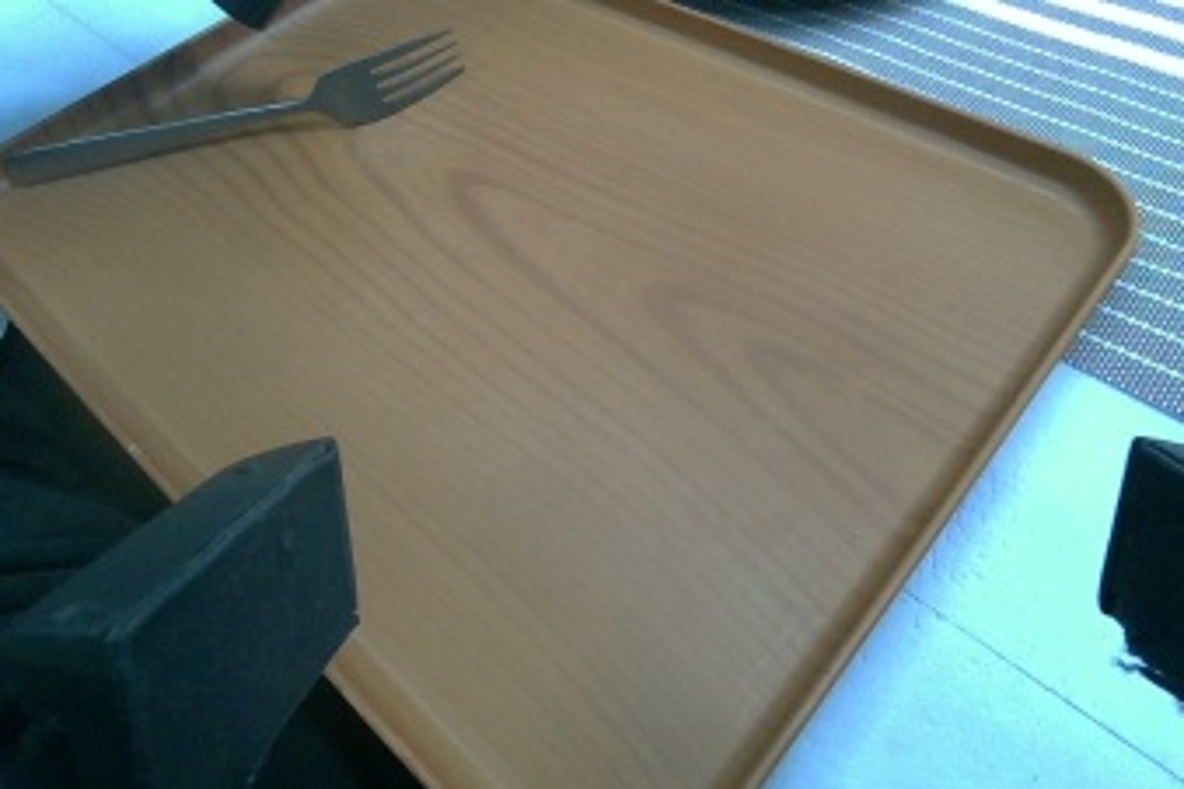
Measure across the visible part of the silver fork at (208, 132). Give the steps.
Actual span ≈ 18.1 cm
Opposite edges: (27, 184), (454, 62)
Span in pixels = √((454 − 27)² + (184 − 62)²) = 444 px
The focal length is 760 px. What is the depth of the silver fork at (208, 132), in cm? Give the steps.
Distance = focal length × actual span ÷ span in pixels = 760 × 18.1 ÷ 444 = 31.0 cm
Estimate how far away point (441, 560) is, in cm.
20.2
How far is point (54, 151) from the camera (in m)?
0.313
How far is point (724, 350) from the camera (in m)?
0.231
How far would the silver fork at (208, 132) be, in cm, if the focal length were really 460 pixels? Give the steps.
Distance = focal length × actual span ÷ span in pixels = 460 × 18.1 ÷ 444 = 18.8 cm
